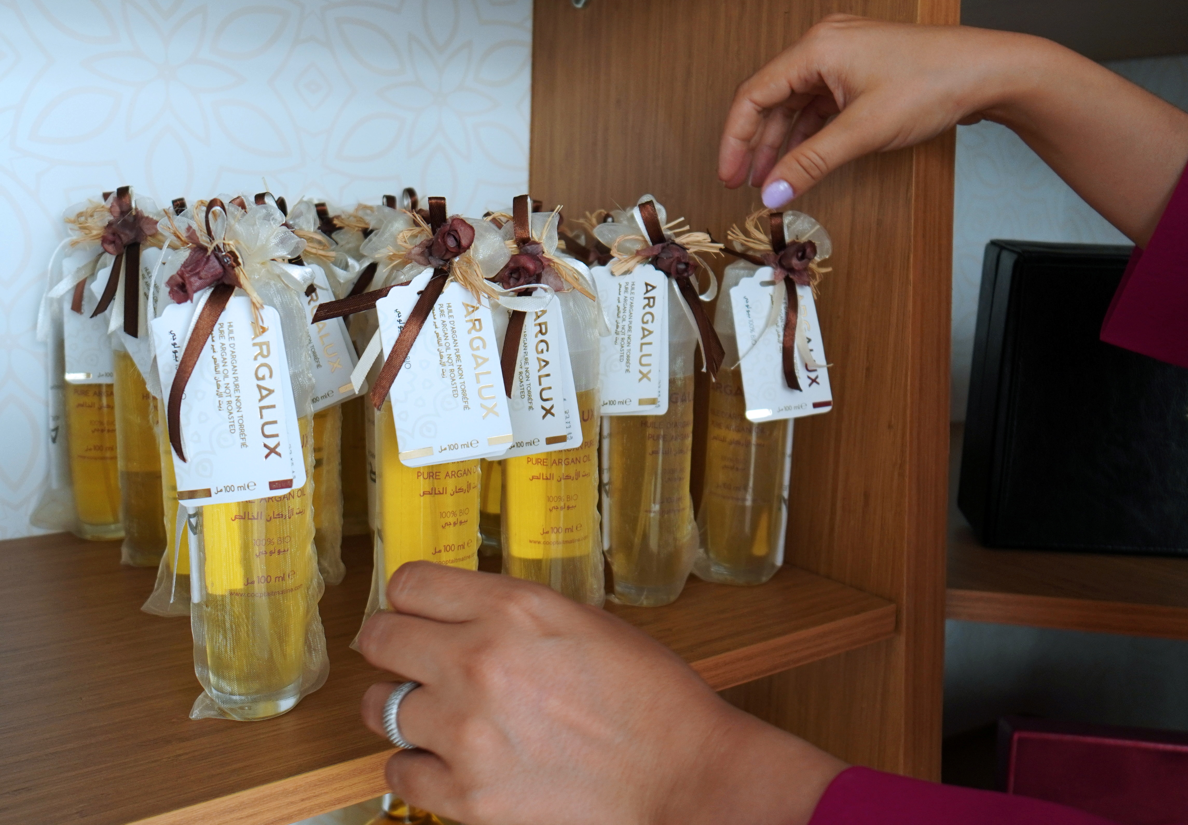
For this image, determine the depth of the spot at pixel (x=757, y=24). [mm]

Looks like 604 mm.

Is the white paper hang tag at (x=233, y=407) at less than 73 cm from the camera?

yes

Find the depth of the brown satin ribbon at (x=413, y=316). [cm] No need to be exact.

Its depth is about 43 cm.

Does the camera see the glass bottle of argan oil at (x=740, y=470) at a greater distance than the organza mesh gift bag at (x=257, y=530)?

yes

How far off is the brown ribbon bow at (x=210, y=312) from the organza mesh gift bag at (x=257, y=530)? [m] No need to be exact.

I get 0.08 m.

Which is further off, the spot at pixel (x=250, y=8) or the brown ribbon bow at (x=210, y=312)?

The spot at pixel (x=250, y=8) lies farther out.

